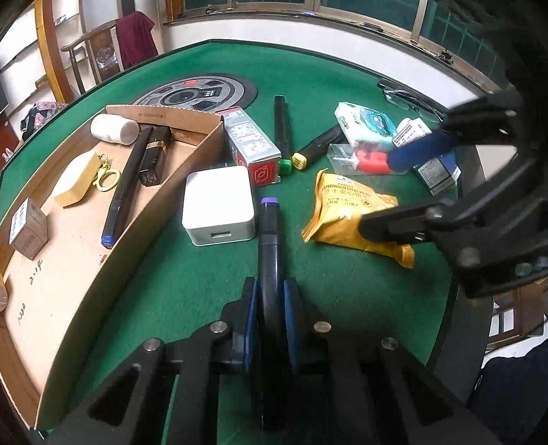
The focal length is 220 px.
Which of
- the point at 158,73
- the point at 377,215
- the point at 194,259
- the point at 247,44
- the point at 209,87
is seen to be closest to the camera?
the point at 377,215

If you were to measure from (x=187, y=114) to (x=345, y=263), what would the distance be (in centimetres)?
18.4

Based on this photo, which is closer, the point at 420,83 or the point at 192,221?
the point at 192,221

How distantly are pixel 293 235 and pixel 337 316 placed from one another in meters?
0.06

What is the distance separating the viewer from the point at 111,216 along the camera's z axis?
132 millimetres

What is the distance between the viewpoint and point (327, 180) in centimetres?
14.8

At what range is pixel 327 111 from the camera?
26.0cm

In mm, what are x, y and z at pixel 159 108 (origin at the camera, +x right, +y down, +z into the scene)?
(-116, -117, 179)

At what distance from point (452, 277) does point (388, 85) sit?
41.9 cm

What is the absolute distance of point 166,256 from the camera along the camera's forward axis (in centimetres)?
13.7

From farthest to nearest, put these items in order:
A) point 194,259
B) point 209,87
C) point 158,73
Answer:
point 158,73 → point 209,87 → point 194,259

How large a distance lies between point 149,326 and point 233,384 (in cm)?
6.2

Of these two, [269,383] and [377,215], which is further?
[377,215]

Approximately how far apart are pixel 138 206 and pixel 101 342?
111 millimetres

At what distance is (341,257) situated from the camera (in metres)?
0.14

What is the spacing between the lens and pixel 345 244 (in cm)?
14.4

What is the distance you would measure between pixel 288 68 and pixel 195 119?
1.021 ft

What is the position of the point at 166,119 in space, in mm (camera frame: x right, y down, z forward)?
(-108, -105, 187)

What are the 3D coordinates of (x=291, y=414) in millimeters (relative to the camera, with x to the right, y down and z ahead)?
(10, 106, 86)

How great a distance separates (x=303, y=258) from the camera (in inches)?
5.59

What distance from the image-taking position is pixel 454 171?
0.526 feet

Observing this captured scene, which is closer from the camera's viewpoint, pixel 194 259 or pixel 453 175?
pixel 194 259

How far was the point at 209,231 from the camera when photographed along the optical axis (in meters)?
0.13
